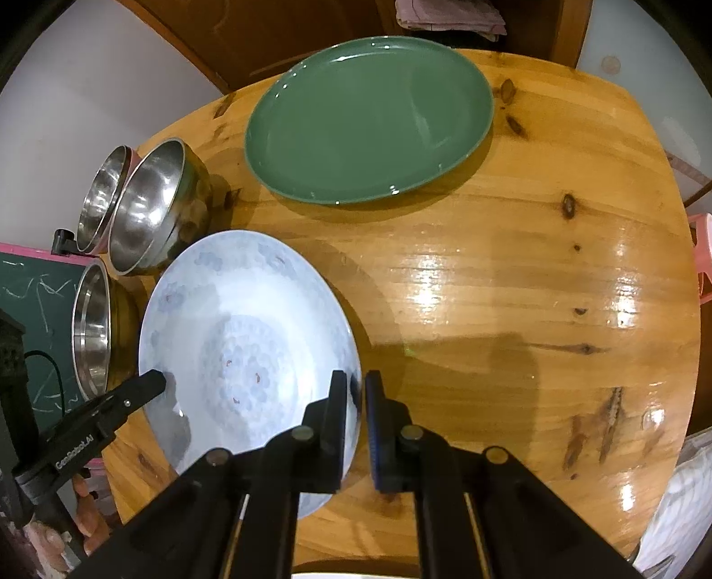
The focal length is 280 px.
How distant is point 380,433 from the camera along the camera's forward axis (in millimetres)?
81

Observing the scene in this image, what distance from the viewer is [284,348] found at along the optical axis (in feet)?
0.506

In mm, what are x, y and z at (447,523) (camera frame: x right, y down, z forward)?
(21, 51, 42)

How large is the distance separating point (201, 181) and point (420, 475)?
201mm

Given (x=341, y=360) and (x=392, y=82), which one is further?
(x=392, y=82)

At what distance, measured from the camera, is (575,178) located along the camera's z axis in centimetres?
12.4

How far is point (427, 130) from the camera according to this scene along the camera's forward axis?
0.489 feet

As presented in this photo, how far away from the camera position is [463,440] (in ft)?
0.400

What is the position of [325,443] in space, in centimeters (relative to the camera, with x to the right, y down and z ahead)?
(-1.0, 4.8, 7.8)

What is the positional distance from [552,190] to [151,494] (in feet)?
1.508

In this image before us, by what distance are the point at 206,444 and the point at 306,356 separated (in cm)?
10.8

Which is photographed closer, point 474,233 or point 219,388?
point 474,233

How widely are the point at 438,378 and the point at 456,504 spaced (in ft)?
0.285

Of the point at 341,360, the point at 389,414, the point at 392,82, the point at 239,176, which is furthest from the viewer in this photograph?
the point at 239,176

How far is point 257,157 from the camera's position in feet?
0.562

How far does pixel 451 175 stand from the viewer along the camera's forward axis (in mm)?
148

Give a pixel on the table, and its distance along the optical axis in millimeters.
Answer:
(512, 275), 130 millimeters

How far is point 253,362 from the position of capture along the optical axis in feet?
0.521
